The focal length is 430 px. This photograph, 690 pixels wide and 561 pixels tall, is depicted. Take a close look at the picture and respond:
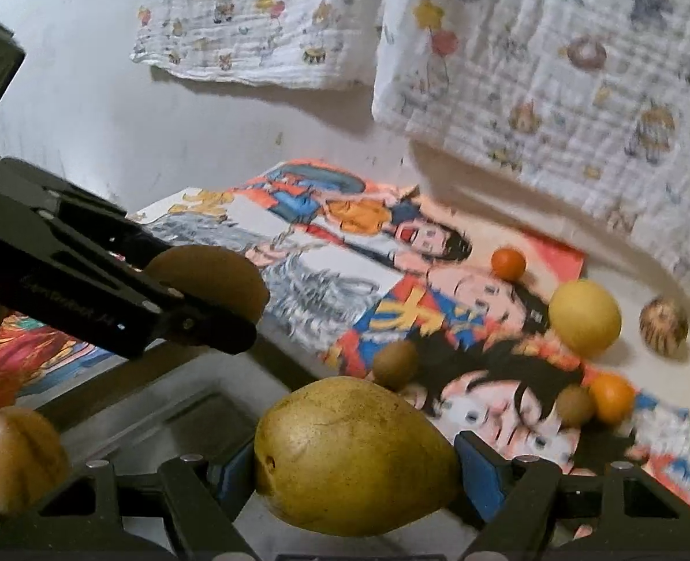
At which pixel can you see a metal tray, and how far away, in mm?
[171, 399], 225 mm

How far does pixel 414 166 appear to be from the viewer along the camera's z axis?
0.451 m

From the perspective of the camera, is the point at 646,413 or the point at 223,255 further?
the point at 646,413

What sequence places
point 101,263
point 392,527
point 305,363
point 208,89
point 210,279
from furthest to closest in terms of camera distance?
point 208,89 → point 305,363 → point 210,279 → point 101,263 → point 392,527

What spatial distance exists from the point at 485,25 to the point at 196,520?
1.370ft

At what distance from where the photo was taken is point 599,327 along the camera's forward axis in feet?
0.910

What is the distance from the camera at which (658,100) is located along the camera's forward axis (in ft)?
0.924

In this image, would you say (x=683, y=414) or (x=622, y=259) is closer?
(x=683, y=414)

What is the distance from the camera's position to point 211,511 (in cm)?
6.5

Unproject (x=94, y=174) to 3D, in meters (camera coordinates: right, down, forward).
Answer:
(-0.629, -0.286, 0.943)

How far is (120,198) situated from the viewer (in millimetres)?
903

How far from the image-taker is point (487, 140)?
0.384m

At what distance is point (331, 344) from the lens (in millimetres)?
281

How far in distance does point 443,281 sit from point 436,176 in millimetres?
138

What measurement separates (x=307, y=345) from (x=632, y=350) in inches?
11.07

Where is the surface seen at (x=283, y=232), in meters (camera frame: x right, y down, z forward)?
(-0.057, -0.045, 0.401)

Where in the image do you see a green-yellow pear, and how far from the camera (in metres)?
(356, 454), 0.108 metres

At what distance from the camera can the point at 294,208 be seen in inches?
17.36

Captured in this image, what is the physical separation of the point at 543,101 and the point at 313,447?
0.368 metres
